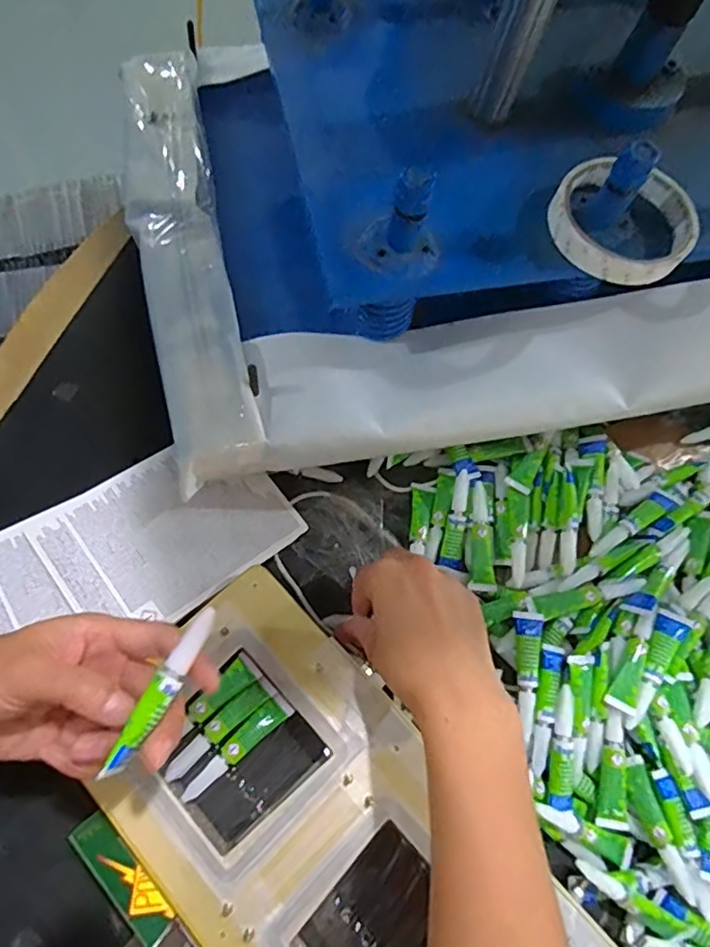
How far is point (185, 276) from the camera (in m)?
0.435
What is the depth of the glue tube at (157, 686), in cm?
26.0
